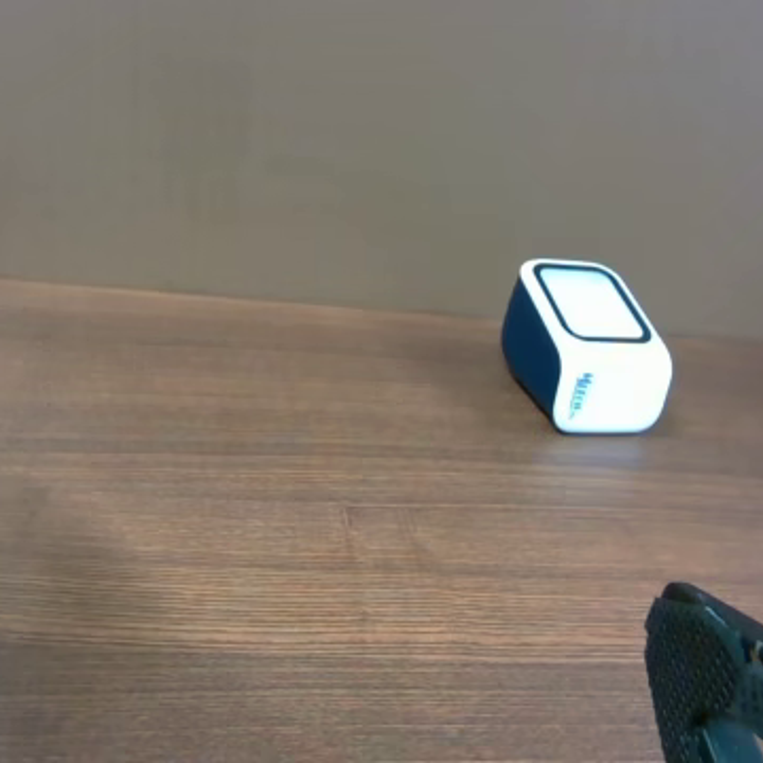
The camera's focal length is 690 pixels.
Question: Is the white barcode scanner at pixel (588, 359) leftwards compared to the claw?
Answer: Nope

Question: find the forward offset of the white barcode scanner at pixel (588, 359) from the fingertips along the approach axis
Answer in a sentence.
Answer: The approach depth from the fingertips to the white barcode scanner at pixel (588, 359) is about 35.2 centimeters.

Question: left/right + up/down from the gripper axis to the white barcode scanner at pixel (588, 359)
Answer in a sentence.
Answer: Aligning the claw with the white barcode scanner at pixel (588, 359) in the gripper frame takes 19.6 centimeters to the right and 11.7 centimeters down.

